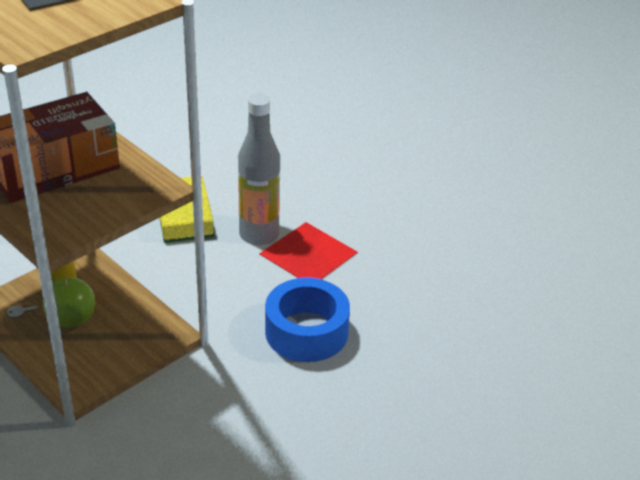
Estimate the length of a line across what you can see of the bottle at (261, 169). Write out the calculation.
True span ≈ 5.7 cm
Edge pixels: (238, 169), (279, 169)
Apparent span = 279 - 238 = 41 px
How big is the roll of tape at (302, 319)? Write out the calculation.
True span ≈ 10.8 cm
Edge pixels: (265, 319), (349, 319)
Apparent span = 349 - 265 = 84 px
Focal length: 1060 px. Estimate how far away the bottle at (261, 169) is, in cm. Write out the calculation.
Depth = focal length * true span / apparent span = 1060 * 5.7 / 41 = 147.4 cm
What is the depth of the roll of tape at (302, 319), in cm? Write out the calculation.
Depth = focal length * true span / apparent span = 1060 * 10.8 / 84 = 136.3 cm
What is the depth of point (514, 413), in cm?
131.9
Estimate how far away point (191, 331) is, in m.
1.39
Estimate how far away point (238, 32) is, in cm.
204.7
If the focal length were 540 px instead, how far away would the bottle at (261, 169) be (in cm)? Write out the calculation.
Depth = focal length * true span / apparent span = 540 * 5.7 / 41 = 75.1 cm
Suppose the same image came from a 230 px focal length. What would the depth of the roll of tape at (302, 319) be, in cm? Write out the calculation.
Depth = focal length * true span / apparent span = 230 * 10.8 / 84 = 29.6 cm
